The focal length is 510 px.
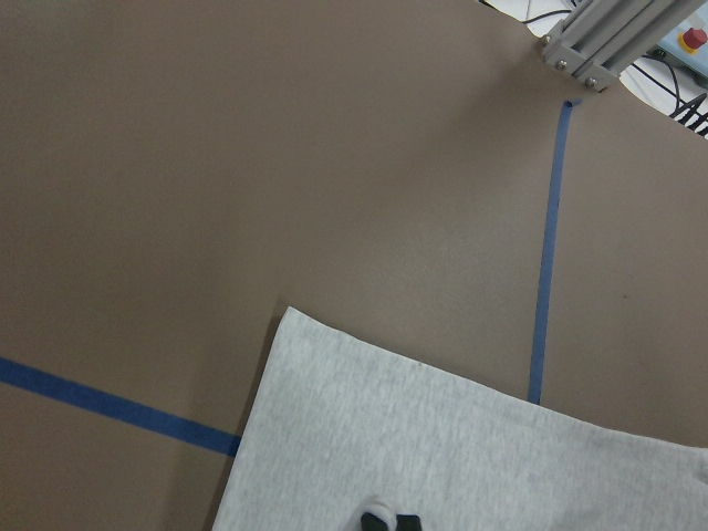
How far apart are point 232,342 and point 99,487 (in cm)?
9.0

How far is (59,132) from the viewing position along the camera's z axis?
0.930 ft

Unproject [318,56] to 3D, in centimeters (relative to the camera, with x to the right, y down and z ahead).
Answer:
(-2.6, -15.1, 36.6)

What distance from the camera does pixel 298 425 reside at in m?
0.27

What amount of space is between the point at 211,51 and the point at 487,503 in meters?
0.33

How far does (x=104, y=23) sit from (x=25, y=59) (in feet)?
0.17

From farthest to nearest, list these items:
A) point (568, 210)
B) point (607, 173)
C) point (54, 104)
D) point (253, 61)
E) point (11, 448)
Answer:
point (607, 173)
point (568, 210)
point (253, 61)
point (54, 104)
point (11, 448)

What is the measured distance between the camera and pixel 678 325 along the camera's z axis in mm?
401

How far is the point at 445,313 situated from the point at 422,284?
0.02m

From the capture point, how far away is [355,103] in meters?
0.36

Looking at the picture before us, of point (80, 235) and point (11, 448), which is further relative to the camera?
point (80, 235)

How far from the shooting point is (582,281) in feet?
1.25

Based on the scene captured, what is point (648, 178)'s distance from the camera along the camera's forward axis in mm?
451

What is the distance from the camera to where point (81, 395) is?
0.24 metres

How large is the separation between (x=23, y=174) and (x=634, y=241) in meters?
0.43

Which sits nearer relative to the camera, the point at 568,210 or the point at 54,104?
the point at 54,104

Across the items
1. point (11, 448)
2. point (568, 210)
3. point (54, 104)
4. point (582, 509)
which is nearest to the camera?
point (11, 448)

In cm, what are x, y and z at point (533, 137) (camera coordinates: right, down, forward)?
(14.5, -10.6, 41.6)

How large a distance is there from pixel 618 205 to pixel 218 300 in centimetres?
33.3

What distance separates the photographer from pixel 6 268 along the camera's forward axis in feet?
0.83

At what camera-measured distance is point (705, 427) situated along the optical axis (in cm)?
37.4

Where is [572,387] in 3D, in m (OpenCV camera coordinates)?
(0.146, 0.080, 0.345)

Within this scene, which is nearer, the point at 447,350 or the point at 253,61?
the point at 447,350
